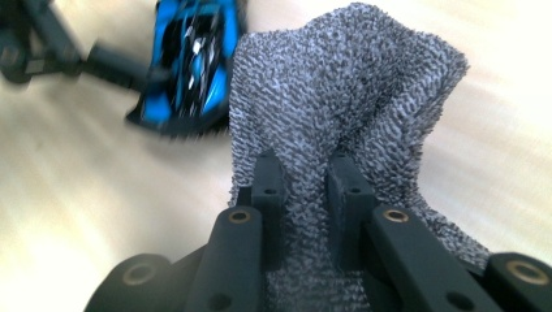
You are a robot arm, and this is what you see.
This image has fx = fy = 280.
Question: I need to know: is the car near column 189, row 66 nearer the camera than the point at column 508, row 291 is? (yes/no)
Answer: no

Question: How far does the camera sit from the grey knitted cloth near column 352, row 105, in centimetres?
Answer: From the lens, the grey knitted cloth near column 352, row 105 is about 8.7 cm away.

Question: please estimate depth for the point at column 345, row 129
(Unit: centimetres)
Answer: Relative to the camera, the point at column 345, row 129 sits at a depth of 8.9 cm.

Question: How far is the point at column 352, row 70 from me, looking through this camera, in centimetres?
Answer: From the lens, the point at column 352, row 70 is about 8.5 cm away.

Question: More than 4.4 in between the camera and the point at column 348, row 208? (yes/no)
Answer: no

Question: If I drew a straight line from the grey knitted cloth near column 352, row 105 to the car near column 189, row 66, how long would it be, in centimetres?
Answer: The segment joining the grey knitted cloth near column 352, row 105 and the car near column 189, row 66 has a length of 12.1 cm.

